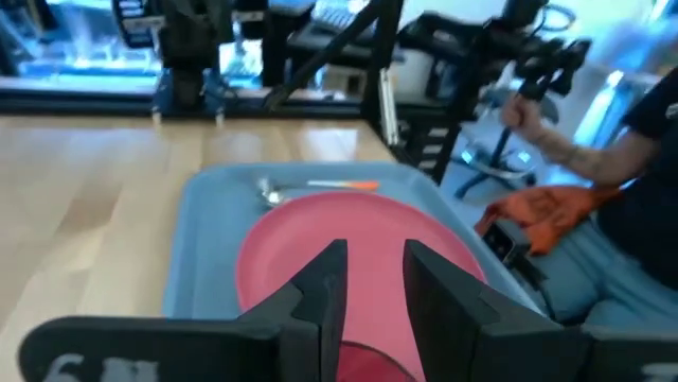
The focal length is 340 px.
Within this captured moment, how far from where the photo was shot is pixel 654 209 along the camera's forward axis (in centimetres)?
57.6

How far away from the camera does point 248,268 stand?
1.070 ft

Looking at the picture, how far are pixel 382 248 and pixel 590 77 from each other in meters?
3.45

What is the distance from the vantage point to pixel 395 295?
0.35 meters

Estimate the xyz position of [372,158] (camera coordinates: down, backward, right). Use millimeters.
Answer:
(-65, -621, 55)

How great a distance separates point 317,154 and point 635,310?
60.1 centimetres

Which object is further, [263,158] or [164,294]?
[263,158]

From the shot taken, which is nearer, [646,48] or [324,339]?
[324,339]

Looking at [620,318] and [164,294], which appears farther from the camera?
[620,318]

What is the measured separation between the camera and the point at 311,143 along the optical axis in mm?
632

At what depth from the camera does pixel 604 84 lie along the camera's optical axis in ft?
9.60

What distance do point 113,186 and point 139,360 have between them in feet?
1.63

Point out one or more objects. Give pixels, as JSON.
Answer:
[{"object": "cup", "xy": [367, 360]}]

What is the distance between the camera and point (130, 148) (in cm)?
53.1

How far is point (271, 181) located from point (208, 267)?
17.2cm

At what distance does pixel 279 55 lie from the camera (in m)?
1.08

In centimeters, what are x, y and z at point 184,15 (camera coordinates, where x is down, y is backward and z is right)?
(-21.5, -40.9, -18.9)

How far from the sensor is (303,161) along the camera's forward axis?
0.53 meters
